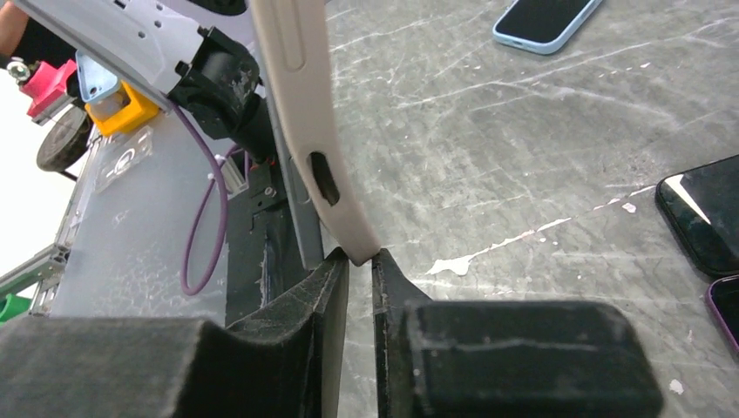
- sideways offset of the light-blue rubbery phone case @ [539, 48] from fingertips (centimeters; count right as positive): +16
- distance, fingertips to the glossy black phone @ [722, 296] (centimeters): 21
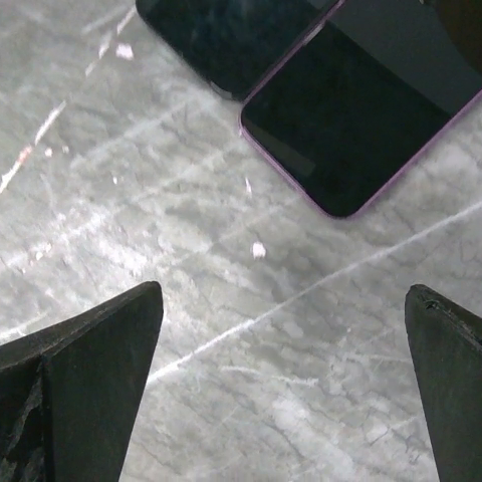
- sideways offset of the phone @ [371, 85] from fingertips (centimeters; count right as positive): +4
